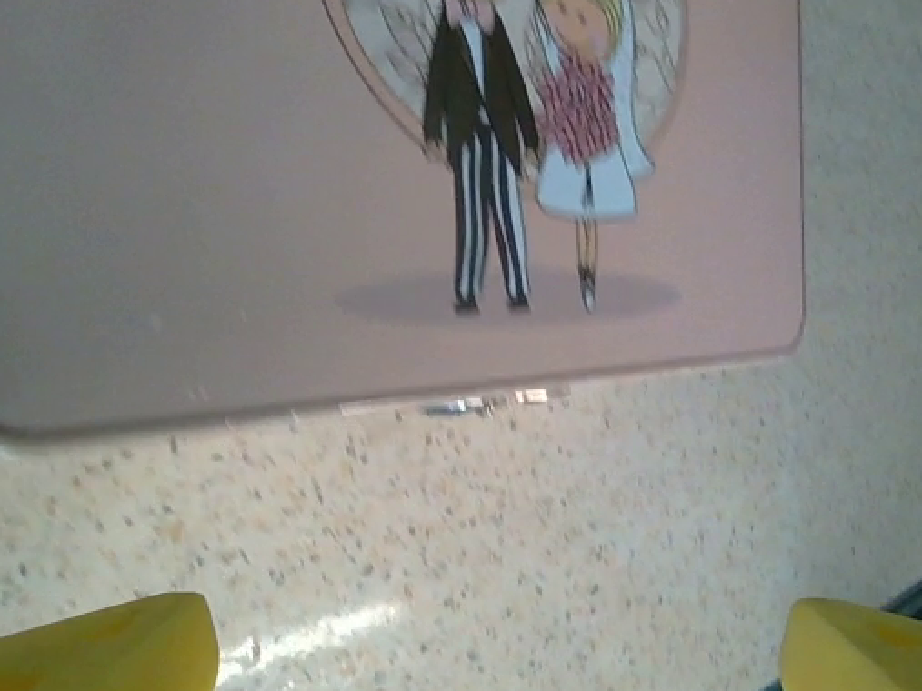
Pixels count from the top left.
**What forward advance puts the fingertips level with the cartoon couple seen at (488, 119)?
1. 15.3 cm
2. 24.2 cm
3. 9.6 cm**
3.

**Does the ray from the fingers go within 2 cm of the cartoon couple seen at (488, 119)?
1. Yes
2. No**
2.

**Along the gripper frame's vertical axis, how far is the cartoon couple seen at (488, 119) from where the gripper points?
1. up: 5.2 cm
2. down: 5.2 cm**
1.

